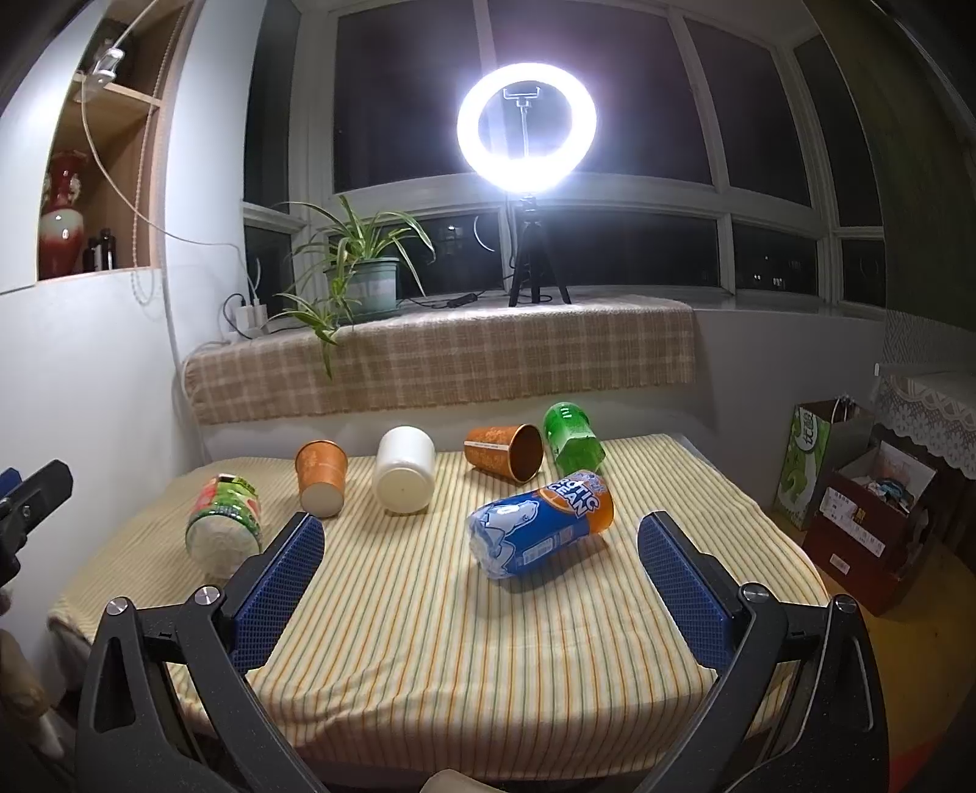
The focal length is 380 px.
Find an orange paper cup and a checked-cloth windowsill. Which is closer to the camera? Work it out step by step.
Orange paper cup: at (510, 452), depth ≈ 42.3 cm
Checked-cloth windowsill: at (462, 356), depth ≈ 54.7 cm
Depths: 42.3 < 54.7
Answer: orange paper cup
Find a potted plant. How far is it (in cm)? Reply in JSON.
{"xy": [360, 246], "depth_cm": 62.4}
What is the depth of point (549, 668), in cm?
20.3
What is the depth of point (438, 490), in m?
0.45
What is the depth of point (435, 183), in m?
1.12
